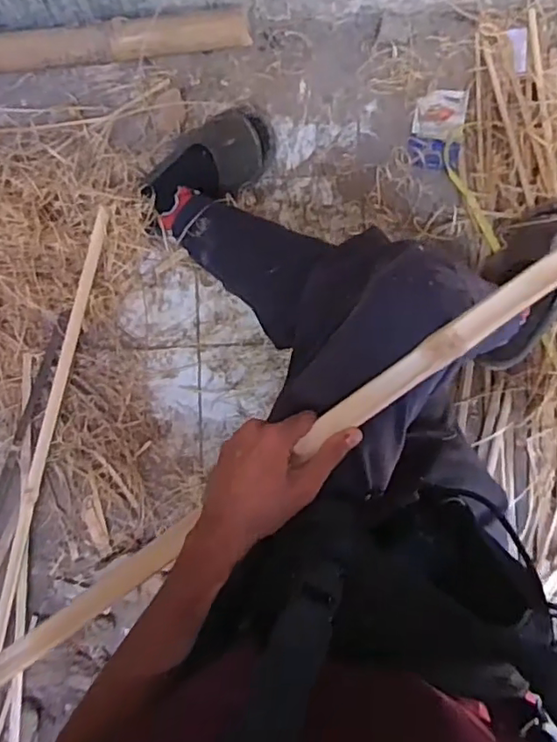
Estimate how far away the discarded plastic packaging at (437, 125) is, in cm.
105.1
